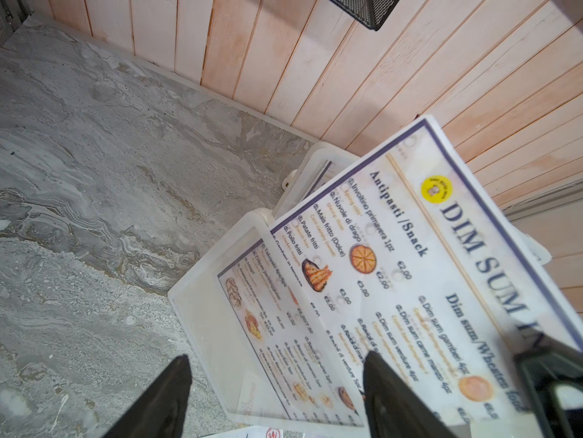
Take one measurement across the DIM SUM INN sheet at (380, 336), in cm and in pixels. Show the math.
Actual size: about 20.0 cm
Edge pixels: (285, 407), (516, 237)
Size in pixels = sqrt((516 - 285)^2 + (407 - 237)^2) = 287 px
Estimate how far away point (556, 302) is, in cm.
11.0
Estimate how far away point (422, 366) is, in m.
0.142
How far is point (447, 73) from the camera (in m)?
0.417
